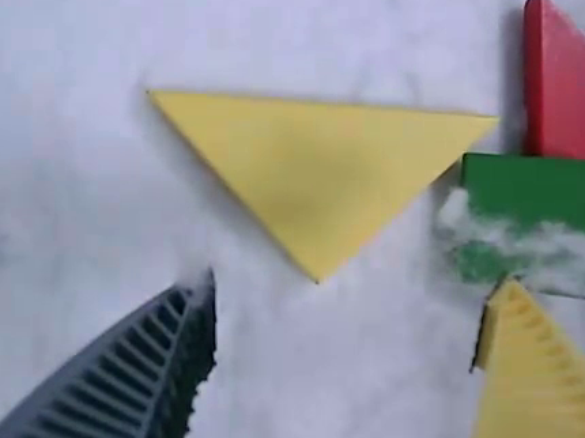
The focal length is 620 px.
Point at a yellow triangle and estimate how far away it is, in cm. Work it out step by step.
Position in the image: (324, 173)
Endpoints: (311, 276), (324, 104)
Size in pixels = sqrt((324 - 311)^2 + (276 - 104)^2) = 172 px
True size ≈ 4.1 cm
Distance = focal length * true size / size in pixels = 620 * 4.1 / 172 = 14.8 cm
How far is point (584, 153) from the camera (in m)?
0.155
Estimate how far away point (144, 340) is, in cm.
10.6
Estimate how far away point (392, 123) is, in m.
0.149
